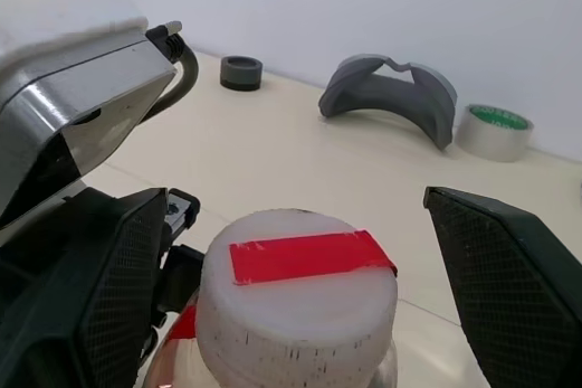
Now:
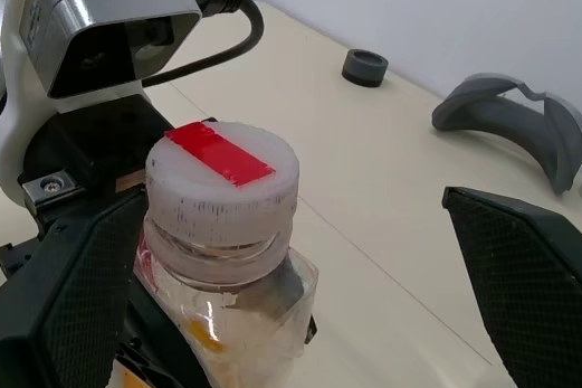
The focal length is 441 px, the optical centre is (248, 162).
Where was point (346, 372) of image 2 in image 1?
out of view
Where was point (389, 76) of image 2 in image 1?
[265, 76]
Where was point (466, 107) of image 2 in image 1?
[346, 91]
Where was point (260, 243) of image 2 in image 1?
moved
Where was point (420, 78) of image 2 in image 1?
[292, 72]
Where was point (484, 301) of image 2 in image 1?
on the gripper
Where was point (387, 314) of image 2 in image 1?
hidden
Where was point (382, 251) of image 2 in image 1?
hidden
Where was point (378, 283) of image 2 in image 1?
hidden
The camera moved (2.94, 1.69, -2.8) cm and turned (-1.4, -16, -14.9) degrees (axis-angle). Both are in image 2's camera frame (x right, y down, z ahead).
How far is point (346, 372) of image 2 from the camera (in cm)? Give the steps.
In image 1: out of view, so can't triangulate
Estimated depth ≈ 26.0 cm
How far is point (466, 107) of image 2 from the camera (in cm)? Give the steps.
In image 1: (346, 91)
Lens distortion: small
Corrected for the turn = (346, 91) rotated by (1.4, 16, 14.9) degrees = (506, 119)
Parallax in x = 506 - 466 = 40 px
Pixels from centre = 506 - 248 = 258 px
Depth = (focal length · move right - pixels from centre · move ahead) / parallax = (441 · 2.94 - 258 · (-2.8)) / 40 = (1296.54 - (-722.4)) / 40 = 2018.94 / 40 = 50.5 cm
